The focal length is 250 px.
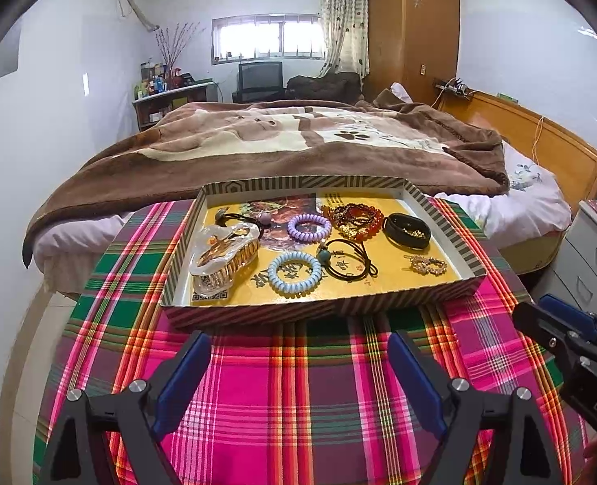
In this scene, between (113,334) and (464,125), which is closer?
(113,334)

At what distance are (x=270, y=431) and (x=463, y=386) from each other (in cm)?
13.6

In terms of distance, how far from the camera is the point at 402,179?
0.388 m

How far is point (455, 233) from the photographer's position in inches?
10.78

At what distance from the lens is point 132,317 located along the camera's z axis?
8.16 inches

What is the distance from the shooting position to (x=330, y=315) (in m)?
0.210

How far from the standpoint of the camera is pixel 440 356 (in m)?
0.180

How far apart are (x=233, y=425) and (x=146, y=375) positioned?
3.49 inches

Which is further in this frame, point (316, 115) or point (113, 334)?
point (316, 115)

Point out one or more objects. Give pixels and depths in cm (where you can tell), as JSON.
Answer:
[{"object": "black cord tie", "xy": [350, 260]}, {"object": "striped cardboard tray", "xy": [323, 305], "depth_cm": 19.6}, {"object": "black band", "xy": [409, 231]}, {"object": "plaid tablecloth", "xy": [304, 427], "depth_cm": 14.1}, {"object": "light blue coil tie", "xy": [296, 272]}, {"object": "rhinestone clip", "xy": [428, 264], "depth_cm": 27.1}]

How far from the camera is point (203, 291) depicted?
222 millimetres

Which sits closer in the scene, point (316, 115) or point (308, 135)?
point (308, 135)

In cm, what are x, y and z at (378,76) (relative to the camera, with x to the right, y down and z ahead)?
(72.6, -155.2, 185.4)

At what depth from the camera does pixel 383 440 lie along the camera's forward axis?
0.425ft

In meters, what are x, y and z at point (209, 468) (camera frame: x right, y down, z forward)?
(-0.062, 0.152, 0.110)

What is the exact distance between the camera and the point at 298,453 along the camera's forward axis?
0.411 feet

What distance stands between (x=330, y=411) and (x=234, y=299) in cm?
13.4

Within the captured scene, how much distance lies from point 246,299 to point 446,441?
208mm
